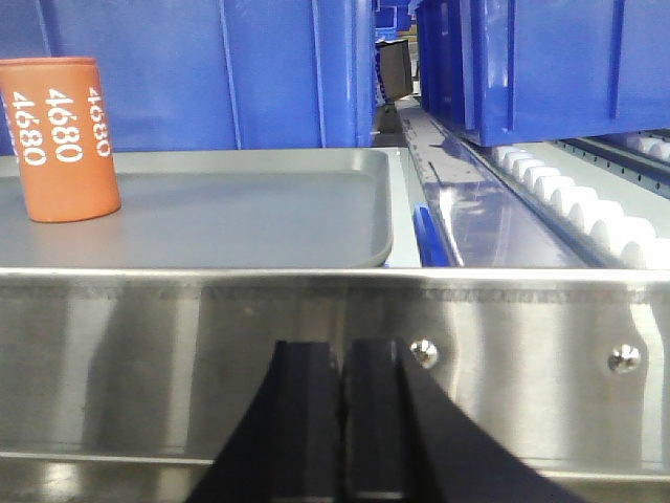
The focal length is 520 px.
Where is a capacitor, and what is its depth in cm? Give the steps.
Position in the image: (62, 139)
Edge pixels: (45, 58), (74, 221)
Apparent size = sqrt((74 - 45)^2 + (221 - 58)^2) = 166 px
Real size: about 8.2 cm
Distance = focal length * real size / apparent size = 520 * 8.2 / 166 = 25.7 cm
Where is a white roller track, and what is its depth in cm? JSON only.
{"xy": [586, 210], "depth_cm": 28.9}
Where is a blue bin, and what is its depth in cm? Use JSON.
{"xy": [544, 63], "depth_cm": 47.8}
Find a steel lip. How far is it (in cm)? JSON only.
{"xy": [158, 357], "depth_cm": 17.1}
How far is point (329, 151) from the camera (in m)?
0.384
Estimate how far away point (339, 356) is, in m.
0.164
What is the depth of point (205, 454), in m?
0.177
